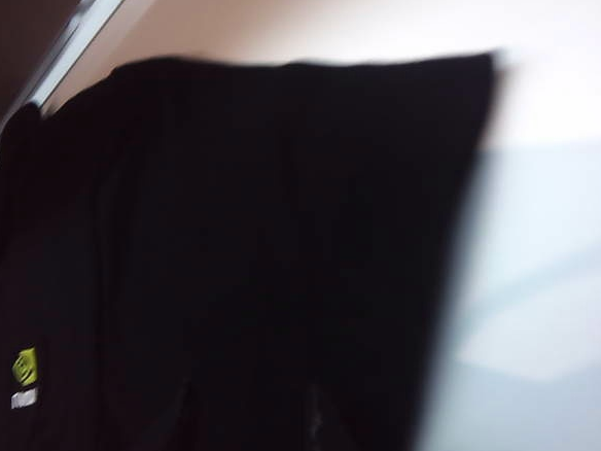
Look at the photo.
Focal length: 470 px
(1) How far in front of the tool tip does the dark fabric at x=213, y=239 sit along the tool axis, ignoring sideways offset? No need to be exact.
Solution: 7cm
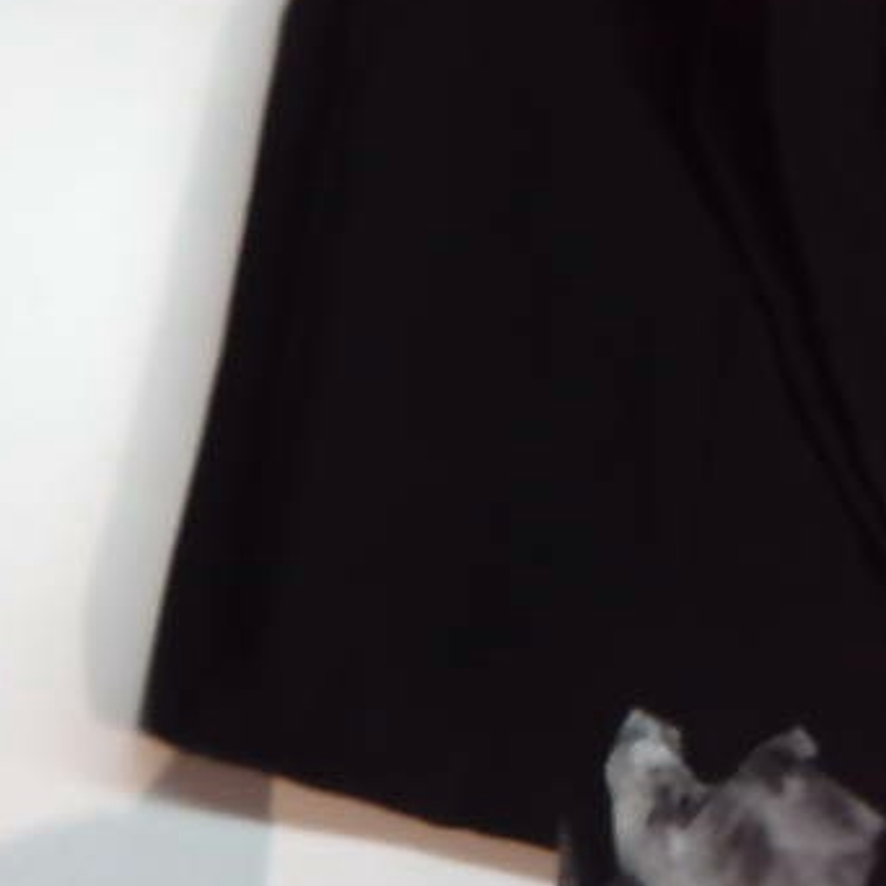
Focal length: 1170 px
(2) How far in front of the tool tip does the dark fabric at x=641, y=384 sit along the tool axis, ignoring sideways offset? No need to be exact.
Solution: 14cm
